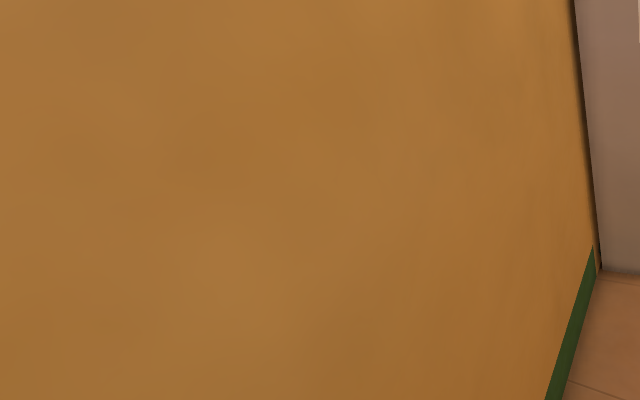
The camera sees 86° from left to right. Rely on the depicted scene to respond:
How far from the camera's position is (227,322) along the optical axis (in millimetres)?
236

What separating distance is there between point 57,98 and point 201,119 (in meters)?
0.07

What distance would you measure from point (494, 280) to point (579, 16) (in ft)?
2.08

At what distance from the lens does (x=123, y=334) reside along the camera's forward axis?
0.19 m

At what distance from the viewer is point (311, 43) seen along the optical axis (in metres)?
0.28

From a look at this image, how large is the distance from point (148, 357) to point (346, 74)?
0.26 m

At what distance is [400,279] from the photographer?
36.9 cm

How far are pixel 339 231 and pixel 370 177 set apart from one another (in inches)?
2.49

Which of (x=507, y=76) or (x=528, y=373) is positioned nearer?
(x=507, y=76)

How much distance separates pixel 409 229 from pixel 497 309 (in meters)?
0.29

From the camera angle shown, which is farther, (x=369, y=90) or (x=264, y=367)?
(x=369, y=90)

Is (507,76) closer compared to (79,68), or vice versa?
(79,68)

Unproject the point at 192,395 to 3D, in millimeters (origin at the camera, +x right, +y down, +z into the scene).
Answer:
(-81, 125, 221)

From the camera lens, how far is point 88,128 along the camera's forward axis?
179 mm

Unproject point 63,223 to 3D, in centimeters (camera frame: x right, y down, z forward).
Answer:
(-12.8, 1.2, 17.3)

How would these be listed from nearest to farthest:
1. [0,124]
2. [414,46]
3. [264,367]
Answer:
[0,124], [264,367], [414,46]

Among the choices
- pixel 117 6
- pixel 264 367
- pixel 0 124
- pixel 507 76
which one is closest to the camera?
pixel 0 124

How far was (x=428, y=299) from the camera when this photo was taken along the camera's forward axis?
409mm

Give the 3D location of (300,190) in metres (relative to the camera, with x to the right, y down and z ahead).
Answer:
(-0.015, -0.007, 0.274)

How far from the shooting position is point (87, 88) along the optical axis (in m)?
0.18

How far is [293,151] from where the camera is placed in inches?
10.53

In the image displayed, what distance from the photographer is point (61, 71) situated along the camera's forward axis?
17.0 cm
